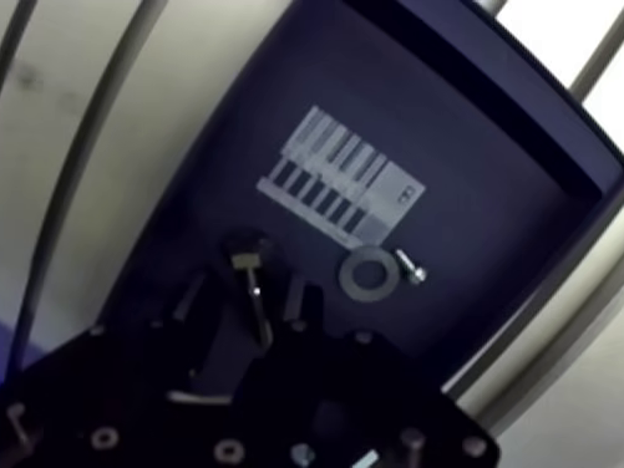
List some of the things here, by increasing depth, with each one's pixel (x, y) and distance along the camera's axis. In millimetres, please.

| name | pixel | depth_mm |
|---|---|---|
| metal bolt | [104, 438] | 79 |
| metal bolt | [15, 412] | 93 |
| small silver screw | [364, 337] | 128 |
| metal washer | [358, 257] | 178 |
| metal bolt | [416, 274] | 178 |

